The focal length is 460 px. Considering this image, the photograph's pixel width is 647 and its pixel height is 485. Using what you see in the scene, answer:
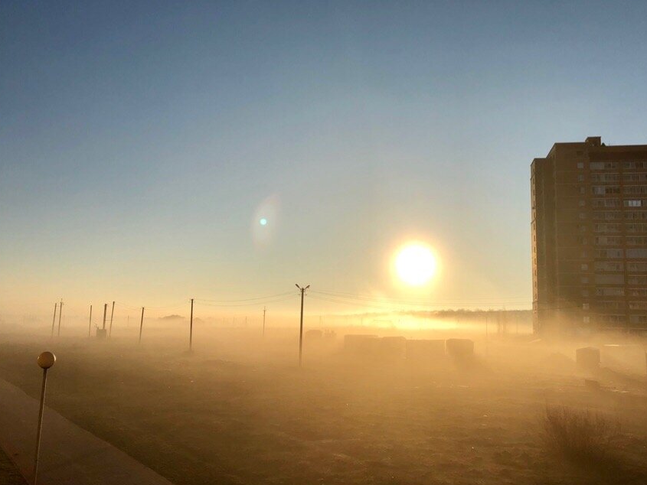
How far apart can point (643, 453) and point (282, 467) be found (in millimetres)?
13745

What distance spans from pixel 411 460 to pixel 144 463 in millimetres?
9036

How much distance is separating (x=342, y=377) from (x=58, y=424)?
2486cm

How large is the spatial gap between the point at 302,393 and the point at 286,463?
15.3 metres

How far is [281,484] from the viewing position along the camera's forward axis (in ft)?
44.2

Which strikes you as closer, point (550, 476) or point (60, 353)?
point (550, 476)

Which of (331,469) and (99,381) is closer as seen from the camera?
(331,469)

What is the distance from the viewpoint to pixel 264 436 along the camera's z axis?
1906cm

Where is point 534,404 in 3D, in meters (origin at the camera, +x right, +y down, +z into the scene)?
(13.18, 10.15, 27.99)

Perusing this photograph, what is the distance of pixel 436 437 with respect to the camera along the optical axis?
1959 cm

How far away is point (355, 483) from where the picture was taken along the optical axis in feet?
44.5

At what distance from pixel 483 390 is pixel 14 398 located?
100 ft

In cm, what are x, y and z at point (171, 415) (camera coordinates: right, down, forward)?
(-759, 871, 2283)

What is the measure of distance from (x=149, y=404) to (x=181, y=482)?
13.9 metres

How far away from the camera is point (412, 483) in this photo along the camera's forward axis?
1377 cm

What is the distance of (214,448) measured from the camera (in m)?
16.9

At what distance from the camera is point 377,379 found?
131 ft

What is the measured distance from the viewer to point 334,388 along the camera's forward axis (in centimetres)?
3307

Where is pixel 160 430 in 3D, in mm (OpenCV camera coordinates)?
(-6997, 8114, 19550)

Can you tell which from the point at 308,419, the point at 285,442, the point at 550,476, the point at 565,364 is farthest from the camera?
the point at 565,364

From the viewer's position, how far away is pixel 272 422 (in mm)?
21692

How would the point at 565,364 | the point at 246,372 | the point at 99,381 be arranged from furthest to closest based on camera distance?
the point at 565,364, the point at 246,372, the point at 99,381

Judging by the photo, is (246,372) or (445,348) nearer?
(246,372)
